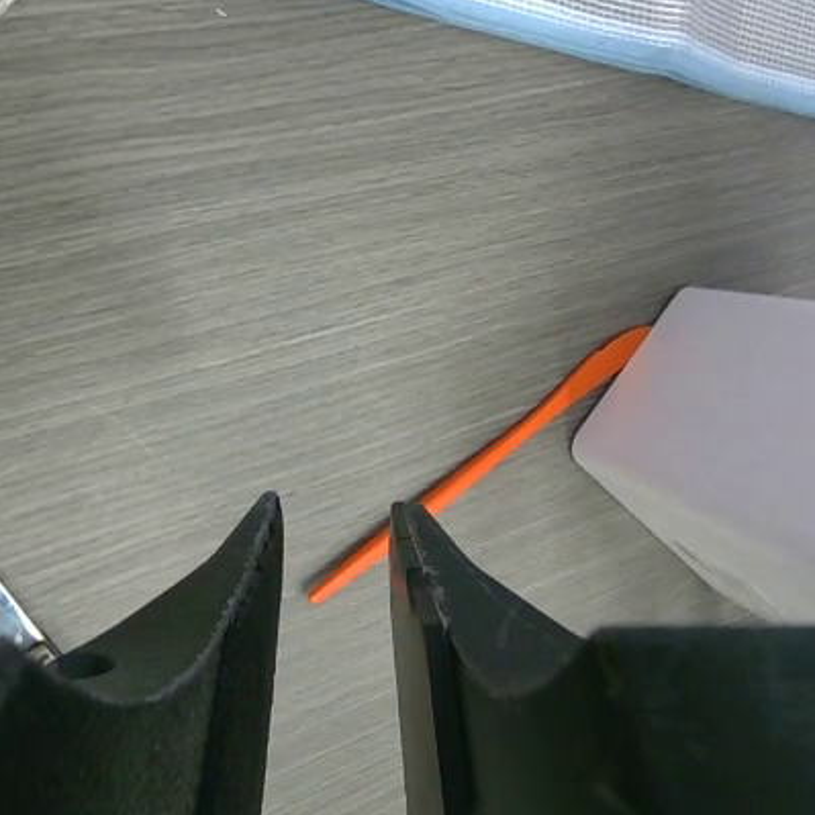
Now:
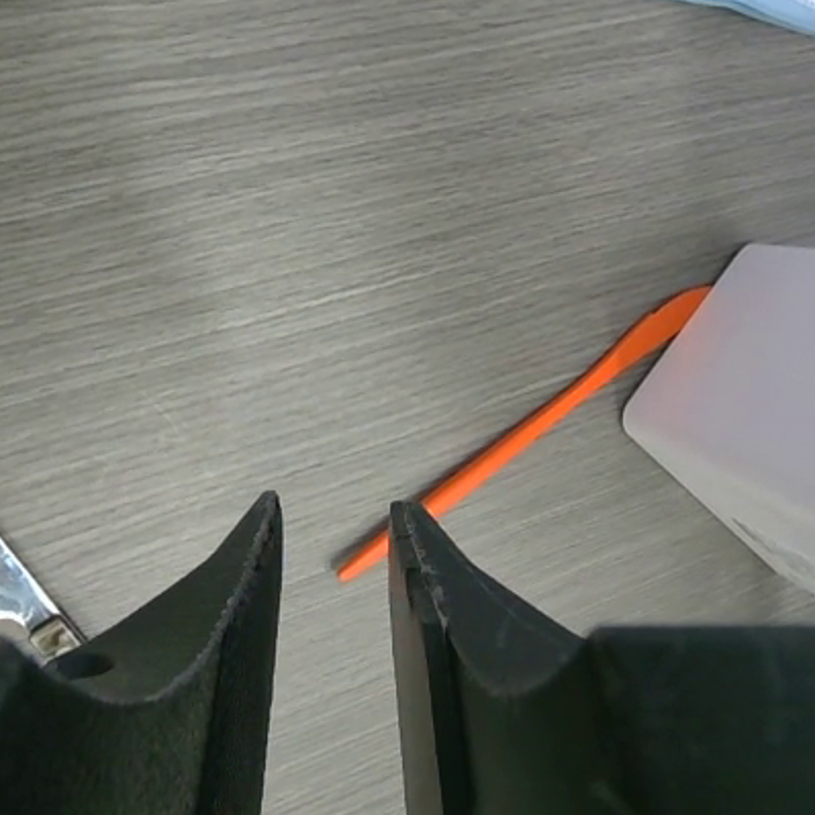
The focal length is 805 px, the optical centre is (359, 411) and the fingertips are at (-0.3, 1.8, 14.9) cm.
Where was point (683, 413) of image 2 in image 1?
[628, 443]
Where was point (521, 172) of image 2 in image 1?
[480, 222]
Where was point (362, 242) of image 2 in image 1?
[333, 286]
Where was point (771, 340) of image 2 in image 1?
[706, 377]
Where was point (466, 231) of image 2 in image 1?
[429, 276]
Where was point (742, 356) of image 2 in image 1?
[680, 392]
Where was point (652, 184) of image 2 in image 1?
[598, 233]
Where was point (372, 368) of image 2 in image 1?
[342, 403]
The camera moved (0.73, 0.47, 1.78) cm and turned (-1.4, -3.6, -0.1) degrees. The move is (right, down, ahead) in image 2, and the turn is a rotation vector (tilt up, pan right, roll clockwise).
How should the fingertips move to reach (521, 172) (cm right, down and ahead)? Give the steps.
Match in image 1: (480, 222)
Lens distortion: small
With the camera's turn undone = (480, 222) rotated by (1.4, 3.6, 0.1) degrees = (534, 199)
Shift in y = 199 - 172 = 27 px
Pixels from centre = 199 - 411 = -212 px
Depth = (focal length * move down - pixels from centre * move ahead) / shift = (805 * 0.47 - (-212) * 1.78) / 27 = (378.35 - (-377.36)) / 27 = 755.71 / 27 = 28.0 cm
Right of the camera = (x - centre x) * depth / focal length = (521 - 359) * 28.0 / 805 = 5.6 cm
Down from the camera = (y - centre y) * depth / focal length = (172 - 411) * 28.0 / 805 = -8.3 cm
From the fingertips = (right, down, depth) - fingertips = (5.6, -8.3, 28.0) - (-0.3, 1.8, 14.9) = (5.9, -10.1, 13.1) cm
Between the fingers? no
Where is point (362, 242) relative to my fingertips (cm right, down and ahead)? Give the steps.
Match in image 1: (333, 286)
Lens distortion: small
With the camera's turn undone = (333, 286) rotated by (1.4, 3.6, 0.1) degrees = (384, 266)
Shift in y = 266 - 242 = 24 px
Pixels from centre = 266 - 411 = -145 px
Depth = (focal length * move down - pixels from centre * move ahead) / shift = (805 * 0.47 - (-145) * 1.78) / 24 = (378.35 - (-258.1)) / 24 = 636.45 / 24 = 26.5 cm
Right of the camera = (x - centre x) * depth / focal length = (362 - 359) * 26.5 / 805 = 0.1 cm
Down from the camera = (y - centre y) * depth / focal length = (242 - 411) * 26.5 / 805 = -5.6 cm
From the fingertips = (right, down, depth) - fingertips = (0.1, -5.6, 26.5) - (-0.3, 1.8, 14.9) = (0.4, -7.4, 11.6) cm
Between the fingers? no
